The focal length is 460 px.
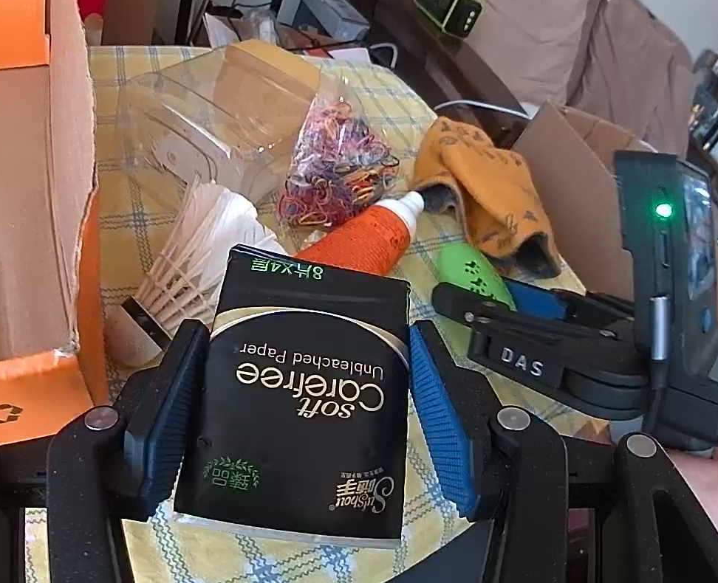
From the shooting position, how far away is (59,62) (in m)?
0.195

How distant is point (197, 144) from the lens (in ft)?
0.652

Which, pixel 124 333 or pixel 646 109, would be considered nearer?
pixel 124 333

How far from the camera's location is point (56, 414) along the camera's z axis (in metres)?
0.097

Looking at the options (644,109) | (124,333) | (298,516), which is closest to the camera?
(298,516)

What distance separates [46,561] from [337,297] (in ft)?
0.483

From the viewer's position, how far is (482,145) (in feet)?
1.214

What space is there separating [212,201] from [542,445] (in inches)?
5.82

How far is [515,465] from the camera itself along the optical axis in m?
0.073

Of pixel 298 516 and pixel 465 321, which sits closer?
pixel 298 516

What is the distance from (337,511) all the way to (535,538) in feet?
0.151

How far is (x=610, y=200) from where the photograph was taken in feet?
1.313

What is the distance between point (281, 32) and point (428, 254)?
1.800 ft

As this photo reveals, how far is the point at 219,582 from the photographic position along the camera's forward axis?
144 millimetres

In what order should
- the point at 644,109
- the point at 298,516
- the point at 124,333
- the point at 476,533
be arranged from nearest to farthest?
the point at 298,516 < the point at 124,333 < the point at 476,533 < the point at 644,109

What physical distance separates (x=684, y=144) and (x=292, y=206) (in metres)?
2.154

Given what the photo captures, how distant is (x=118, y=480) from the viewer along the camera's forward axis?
0.220 ft

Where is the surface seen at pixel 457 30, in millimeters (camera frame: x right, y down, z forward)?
(190, -456, 707)

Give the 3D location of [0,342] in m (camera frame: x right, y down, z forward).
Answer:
(-0.151, 0.030, 0.151)

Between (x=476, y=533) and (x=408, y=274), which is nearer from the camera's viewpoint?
(x=476, y=533)

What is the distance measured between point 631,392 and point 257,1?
1097 millimetres

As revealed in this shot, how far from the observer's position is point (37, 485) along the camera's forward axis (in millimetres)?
63

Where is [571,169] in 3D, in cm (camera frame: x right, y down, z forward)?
(23.1, -12.1, 43.9)
